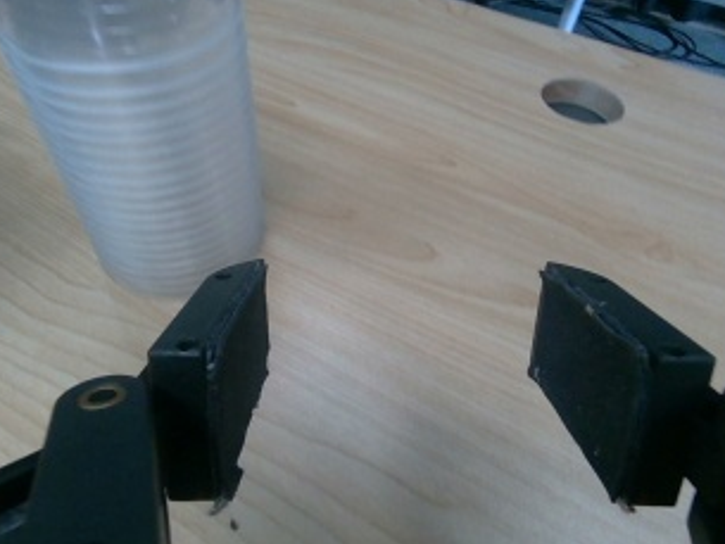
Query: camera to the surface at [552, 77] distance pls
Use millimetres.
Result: about 335mm
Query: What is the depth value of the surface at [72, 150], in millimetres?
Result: about 153mm
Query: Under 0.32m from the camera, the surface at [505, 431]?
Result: yes
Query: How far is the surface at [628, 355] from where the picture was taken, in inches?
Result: about 2.9in
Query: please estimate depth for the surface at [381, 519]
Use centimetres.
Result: about 15.7cm
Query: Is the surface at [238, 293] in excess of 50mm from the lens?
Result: yes
